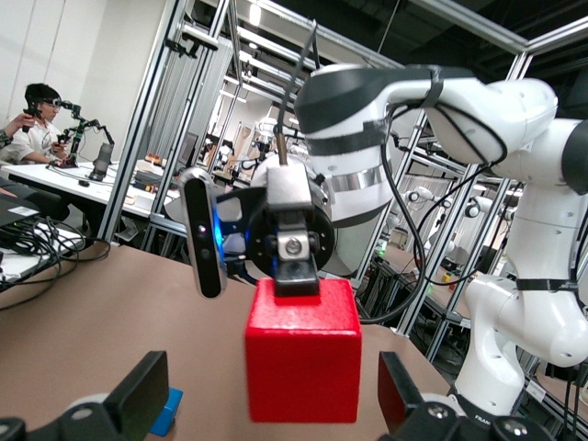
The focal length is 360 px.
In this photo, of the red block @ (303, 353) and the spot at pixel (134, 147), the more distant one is the spot at pixel (134, 147).
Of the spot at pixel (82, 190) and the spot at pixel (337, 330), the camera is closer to the spot at pixel (337, 330).
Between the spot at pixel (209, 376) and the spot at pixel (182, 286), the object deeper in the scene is the spot at pixel (182, 286).
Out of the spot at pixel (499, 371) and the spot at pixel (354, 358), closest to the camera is the spot at pixel (354, 358).
